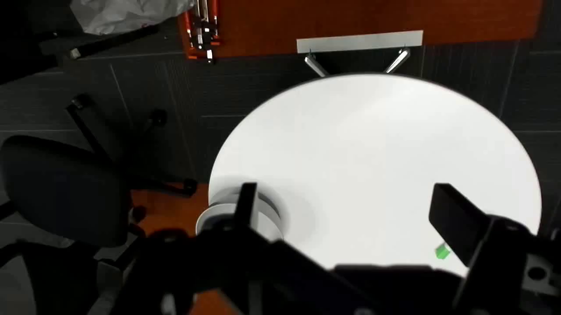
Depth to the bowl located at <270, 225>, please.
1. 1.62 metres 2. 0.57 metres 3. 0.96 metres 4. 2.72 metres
2. 0.57 metres
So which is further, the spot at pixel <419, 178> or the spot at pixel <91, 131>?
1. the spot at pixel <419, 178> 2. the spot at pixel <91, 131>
2. the spot at pixel <91, 131>
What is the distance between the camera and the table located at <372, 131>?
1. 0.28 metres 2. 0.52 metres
2. 0.52 metres
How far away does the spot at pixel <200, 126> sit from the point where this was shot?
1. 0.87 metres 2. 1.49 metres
2. 1.49 metres
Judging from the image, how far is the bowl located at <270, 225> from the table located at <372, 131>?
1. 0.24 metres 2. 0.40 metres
1. 0.24 metres
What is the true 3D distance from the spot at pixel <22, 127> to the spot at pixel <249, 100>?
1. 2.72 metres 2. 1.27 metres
2. 1.27 metres
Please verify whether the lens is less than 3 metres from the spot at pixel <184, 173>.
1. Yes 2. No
1. Yes
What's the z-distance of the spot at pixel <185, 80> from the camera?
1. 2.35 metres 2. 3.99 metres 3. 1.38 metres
3. 1.38 metres
